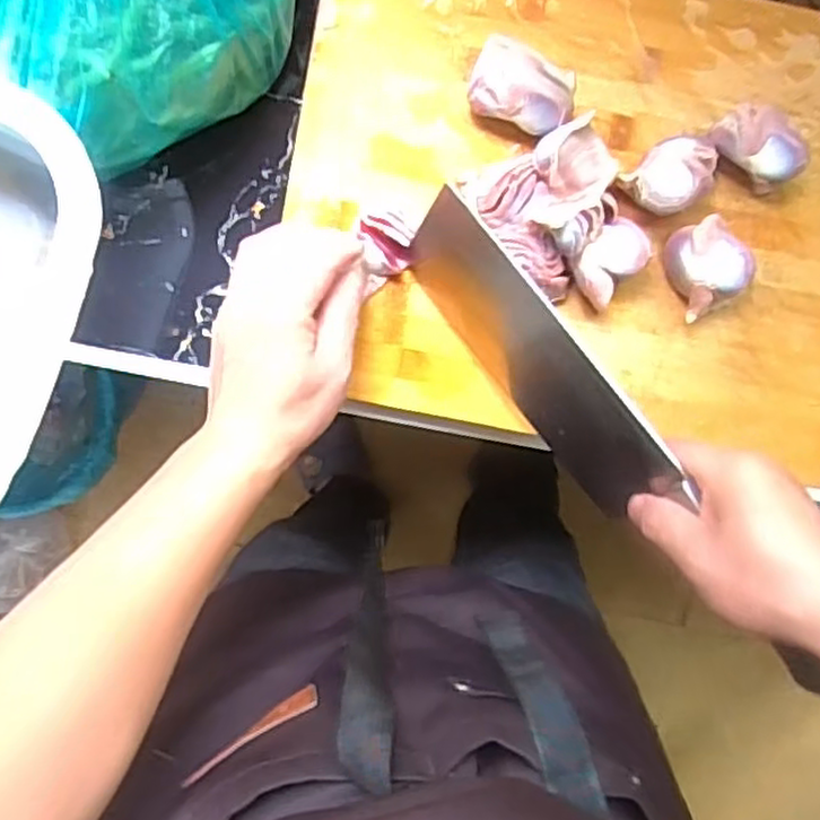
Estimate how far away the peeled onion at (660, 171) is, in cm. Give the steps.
Endpoints: (636, 204), (711, 144)
Physical size ~ 5.6 cm
Size in the image = sqrt((711 - 636)**2 + (204 - 144)**2) = 96 px
Focal length ~ 790 px
Distance = focal length * physical size / size in the image = 790 * 5.6 / 96 = 46.1 cm
